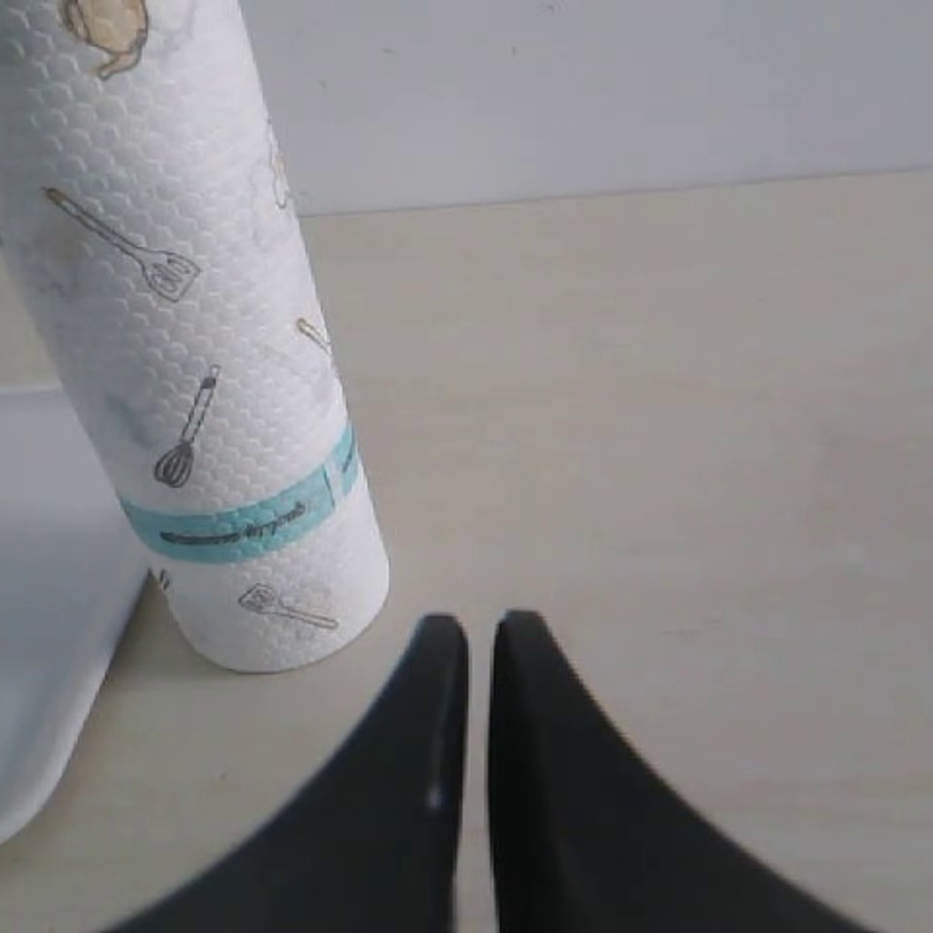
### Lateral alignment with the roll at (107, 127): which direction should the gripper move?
left

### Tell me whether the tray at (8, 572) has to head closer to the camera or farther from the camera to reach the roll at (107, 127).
closer

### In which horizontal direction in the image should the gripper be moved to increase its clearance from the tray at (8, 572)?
right

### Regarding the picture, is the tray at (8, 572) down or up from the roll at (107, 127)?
down

